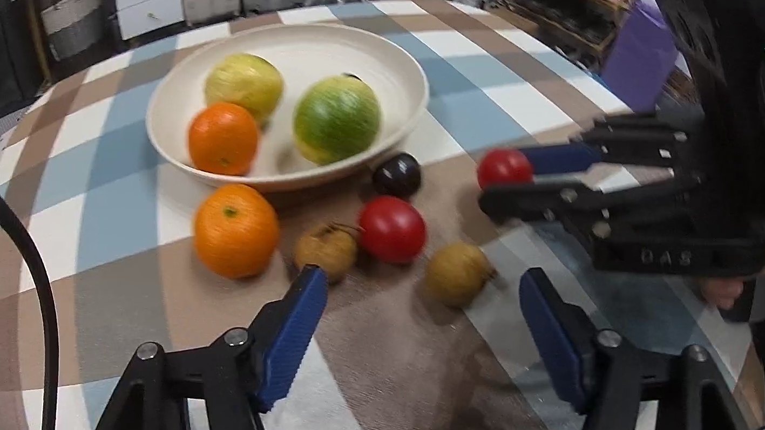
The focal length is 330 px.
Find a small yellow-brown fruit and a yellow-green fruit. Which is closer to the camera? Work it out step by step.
Small yellow-brown fruit: at (328, 247), depth ≈ 12.8 cm
Yellow-green fruit: at (250, 82), depth ≈ 16.2 cm
Compare the depths: 12.8 < 16.2
Closer to the camera: small yellow-brown fruit
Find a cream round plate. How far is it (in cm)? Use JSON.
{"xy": [304, 52], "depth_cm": 26.6}
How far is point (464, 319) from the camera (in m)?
0.140
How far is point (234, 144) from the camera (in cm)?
14.5
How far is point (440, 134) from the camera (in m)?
0.229
